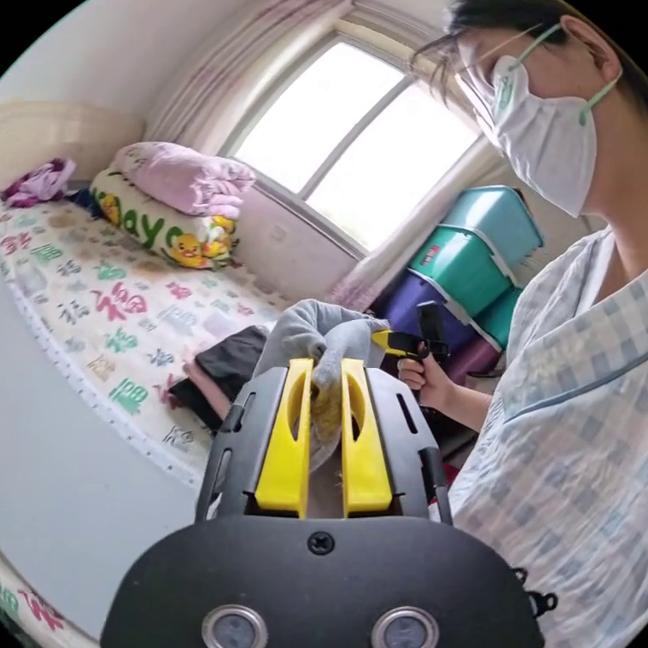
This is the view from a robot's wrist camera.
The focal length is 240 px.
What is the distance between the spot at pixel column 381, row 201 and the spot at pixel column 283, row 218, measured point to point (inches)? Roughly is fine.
29 in

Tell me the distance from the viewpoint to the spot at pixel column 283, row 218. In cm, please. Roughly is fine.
160 cm

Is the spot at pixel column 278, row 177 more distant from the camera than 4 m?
no

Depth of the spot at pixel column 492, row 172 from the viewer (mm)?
1240 mm

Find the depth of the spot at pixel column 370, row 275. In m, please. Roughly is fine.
1.51 m

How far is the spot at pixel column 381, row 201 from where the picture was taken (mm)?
1675 mm

